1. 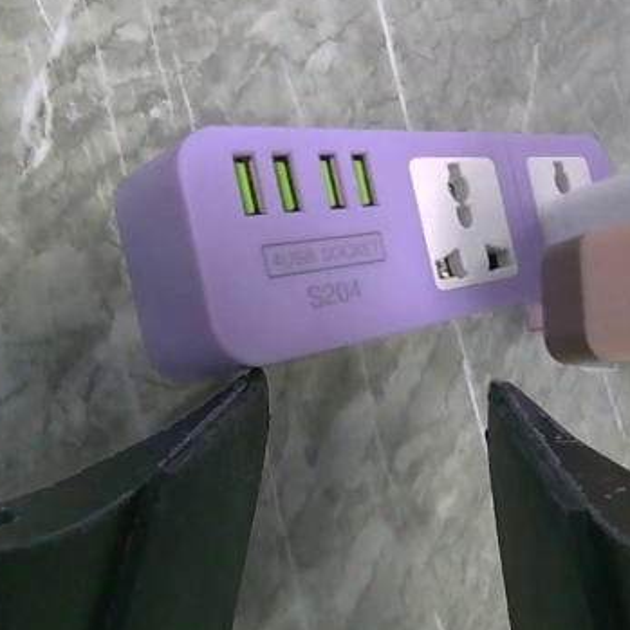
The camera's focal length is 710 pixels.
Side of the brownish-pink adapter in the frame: right.
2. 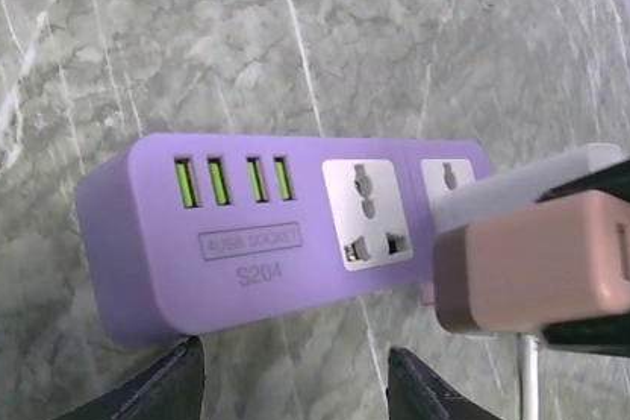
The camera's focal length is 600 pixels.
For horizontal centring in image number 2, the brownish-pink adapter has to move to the left.
